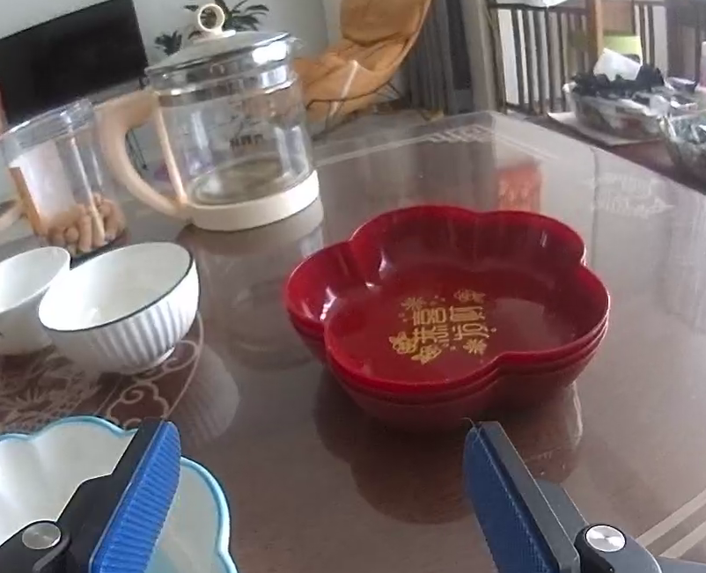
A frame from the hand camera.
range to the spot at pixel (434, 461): 9.9 inches.
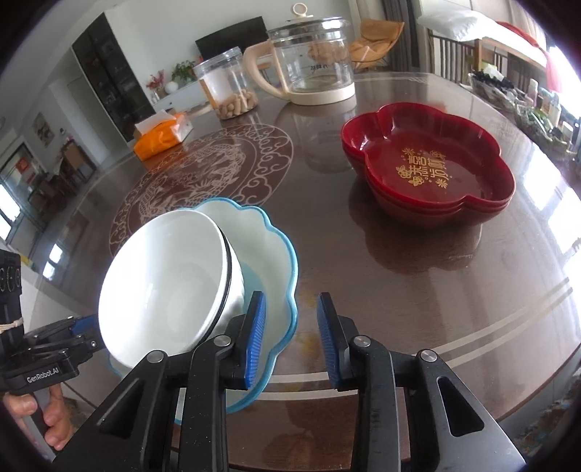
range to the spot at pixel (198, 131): 18.1 inches.
